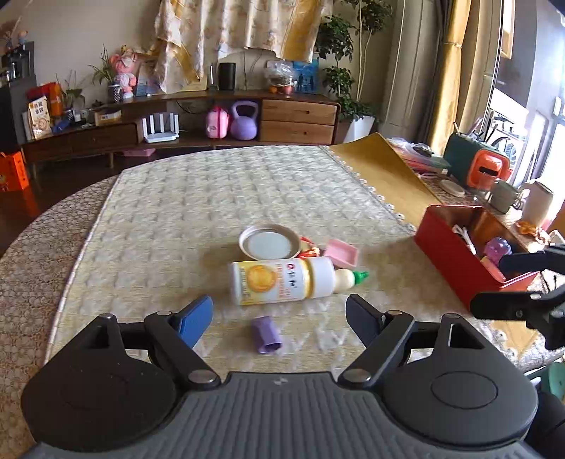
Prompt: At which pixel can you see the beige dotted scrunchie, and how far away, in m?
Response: not found

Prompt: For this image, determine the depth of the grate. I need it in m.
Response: no grate visible

